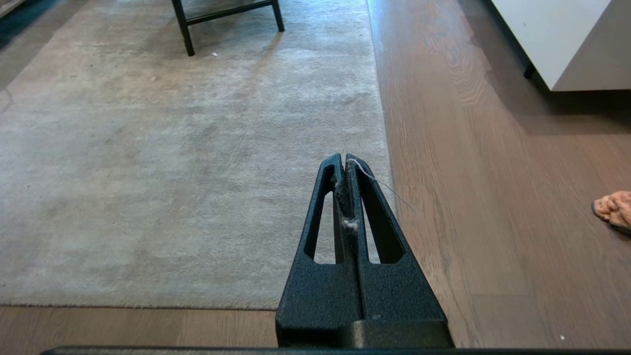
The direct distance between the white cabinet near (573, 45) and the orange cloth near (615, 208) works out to seventeen inches.
